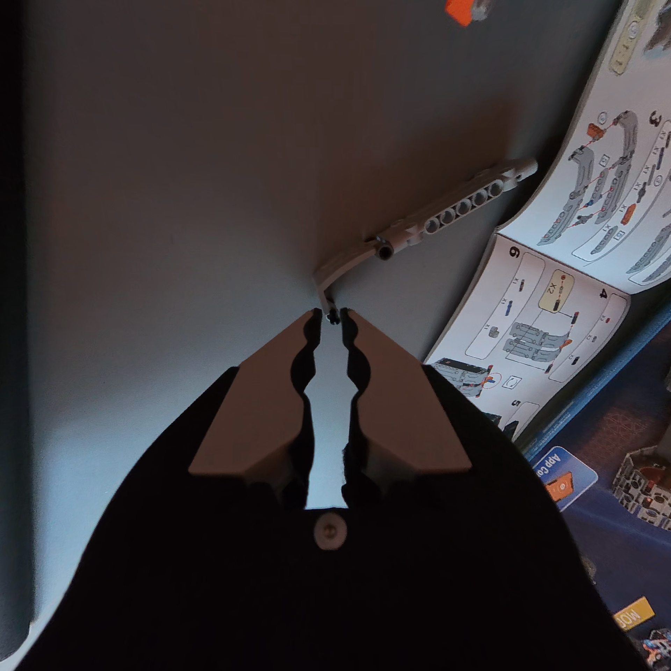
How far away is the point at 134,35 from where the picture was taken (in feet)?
0.335

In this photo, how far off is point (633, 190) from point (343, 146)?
15.0 cm

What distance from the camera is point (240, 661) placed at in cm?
3.8

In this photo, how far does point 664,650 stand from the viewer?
16.1cm

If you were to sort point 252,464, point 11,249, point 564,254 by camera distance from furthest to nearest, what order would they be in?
point 564,254
point 11,249
point 252,464

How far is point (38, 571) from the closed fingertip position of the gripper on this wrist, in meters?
0.300

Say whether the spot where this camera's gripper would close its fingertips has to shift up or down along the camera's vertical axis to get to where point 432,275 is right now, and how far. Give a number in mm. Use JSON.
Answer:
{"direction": "up", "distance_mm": 22}

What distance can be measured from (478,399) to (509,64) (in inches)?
7.58

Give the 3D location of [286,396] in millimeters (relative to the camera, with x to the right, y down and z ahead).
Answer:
(-15, 18, 84)

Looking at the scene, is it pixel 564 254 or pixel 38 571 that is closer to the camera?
pixel 564 254

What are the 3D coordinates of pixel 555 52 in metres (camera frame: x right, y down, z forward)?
(0.099, -0.127, 0.127)

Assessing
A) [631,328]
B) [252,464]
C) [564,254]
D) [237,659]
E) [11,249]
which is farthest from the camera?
[631,328]

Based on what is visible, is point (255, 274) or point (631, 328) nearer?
point (255, 274)

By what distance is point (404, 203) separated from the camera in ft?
0.472

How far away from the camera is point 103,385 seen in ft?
0.518

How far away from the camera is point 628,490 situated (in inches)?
6.79

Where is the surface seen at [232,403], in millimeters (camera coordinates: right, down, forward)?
(-30, 20, 81)

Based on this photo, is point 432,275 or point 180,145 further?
point 432,275

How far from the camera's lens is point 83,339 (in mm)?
145

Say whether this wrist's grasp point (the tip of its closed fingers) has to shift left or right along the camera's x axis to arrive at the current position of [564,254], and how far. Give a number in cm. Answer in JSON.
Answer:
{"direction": "right", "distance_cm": 13.7}

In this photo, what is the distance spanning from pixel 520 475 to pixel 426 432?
0.070 feet

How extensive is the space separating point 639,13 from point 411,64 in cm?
9.9

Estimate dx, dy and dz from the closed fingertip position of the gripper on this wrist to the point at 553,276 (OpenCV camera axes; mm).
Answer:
(134, -23, 18)

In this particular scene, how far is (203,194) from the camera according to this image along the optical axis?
0.127 meters

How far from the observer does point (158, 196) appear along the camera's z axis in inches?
4.91

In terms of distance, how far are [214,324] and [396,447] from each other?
123mm

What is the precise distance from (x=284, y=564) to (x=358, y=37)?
6.77 inches
